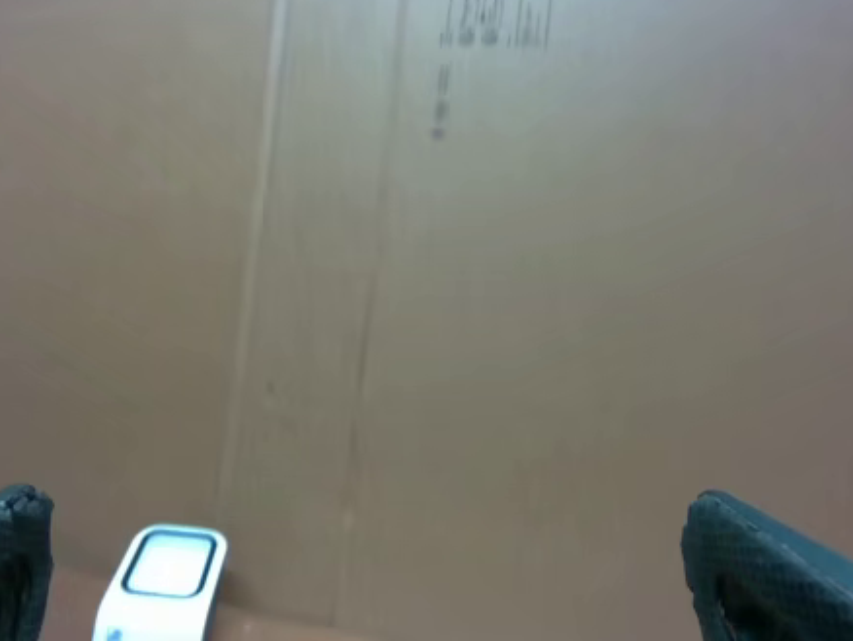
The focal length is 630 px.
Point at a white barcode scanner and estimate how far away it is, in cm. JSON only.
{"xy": [156, 608], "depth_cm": 52.4}
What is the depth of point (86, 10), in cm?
75.0
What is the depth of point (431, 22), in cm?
64.7
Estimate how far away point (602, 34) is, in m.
0.606
